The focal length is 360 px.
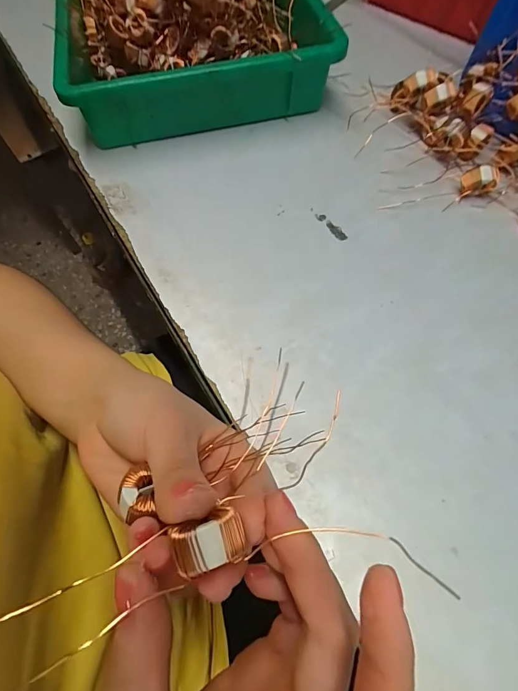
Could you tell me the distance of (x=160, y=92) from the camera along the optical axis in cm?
27.4

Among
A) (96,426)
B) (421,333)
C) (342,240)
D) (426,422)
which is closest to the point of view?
(96,426)

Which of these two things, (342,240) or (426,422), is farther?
(342,240)

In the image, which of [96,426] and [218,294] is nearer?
[96,426]

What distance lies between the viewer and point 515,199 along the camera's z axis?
28.5cm

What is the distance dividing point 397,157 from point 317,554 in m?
0.306

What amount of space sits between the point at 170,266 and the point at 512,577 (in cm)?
28.2

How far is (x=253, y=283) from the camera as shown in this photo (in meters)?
0.269

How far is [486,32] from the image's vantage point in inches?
11.35

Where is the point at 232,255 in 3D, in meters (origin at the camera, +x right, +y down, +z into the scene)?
(-0.022, -0.073, 0.284)

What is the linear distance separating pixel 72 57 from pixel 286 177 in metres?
0.273

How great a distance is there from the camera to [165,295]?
0.265 metres

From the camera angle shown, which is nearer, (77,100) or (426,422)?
(426,422)

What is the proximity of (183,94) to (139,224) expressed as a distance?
0.365 feet

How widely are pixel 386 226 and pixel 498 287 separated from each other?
92 millimetres

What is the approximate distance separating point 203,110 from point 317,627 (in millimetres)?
358

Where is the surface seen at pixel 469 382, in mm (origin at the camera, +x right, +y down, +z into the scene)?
(134, 23, 237)

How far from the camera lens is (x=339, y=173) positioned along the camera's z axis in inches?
12.15

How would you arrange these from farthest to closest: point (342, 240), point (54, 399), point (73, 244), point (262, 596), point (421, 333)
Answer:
point (73, 244)
point (342, 240)
point (421, 333)
point (54, 399)
point (262, 596)

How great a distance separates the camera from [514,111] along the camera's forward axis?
0.284m

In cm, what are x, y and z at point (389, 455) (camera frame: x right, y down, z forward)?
(7.7, 6.4, 21.9)

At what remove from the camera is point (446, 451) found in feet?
0.719

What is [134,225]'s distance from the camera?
0.291 metres
